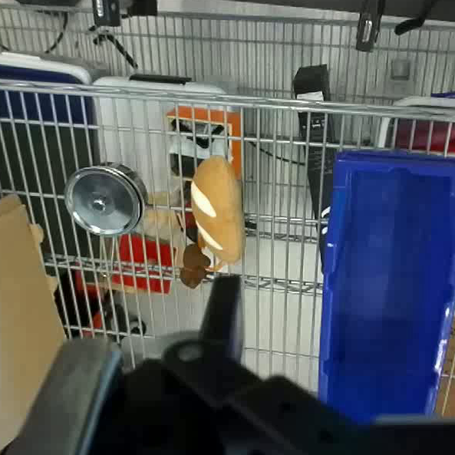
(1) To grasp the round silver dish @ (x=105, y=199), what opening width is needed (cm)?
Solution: Measured across, the round silver dish @ (x=105, y=199) comes to 10.4 centimeters.
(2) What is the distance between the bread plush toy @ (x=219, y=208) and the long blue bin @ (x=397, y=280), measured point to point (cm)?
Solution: Measured in 3D, the distance from the bread plush toy @ (x=219, y=208) to the long blue bin @ (x=397, y=280) is 24.1 centimeters.
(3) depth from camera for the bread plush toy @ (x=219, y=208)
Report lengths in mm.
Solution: The distance between the lens and the bread plush toy @ (x=219, y=208) is 652 millimeters.
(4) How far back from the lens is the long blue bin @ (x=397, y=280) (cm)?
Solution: Looking through the camera, the long blue bin @ (x=397, y=280) is about 71.1 centimeters away.
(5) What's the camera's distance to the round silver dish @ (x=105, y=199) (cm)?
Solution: From the lens, the round silver dish @ (x=105, y=199) is about 70.9 centimeters away.
